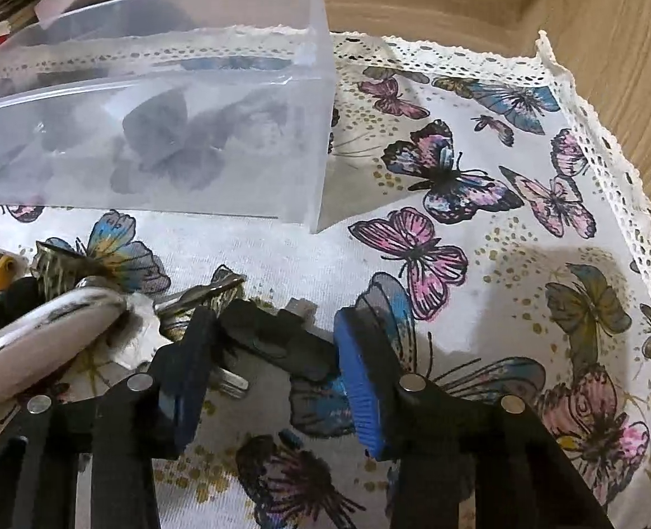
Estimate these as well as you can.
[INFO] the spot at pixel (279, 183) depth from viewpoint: 13.2 cm
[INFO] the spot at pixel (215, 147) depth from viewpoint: 11.6 cm
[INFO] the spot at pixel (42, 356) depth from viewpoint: 8.6 cm
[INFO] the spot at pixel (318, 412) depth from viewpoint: 11.1 cm
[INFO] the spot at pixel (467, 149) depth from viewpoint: 19.3 cm
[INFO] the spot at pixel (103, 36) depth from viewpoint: 19.9 cm
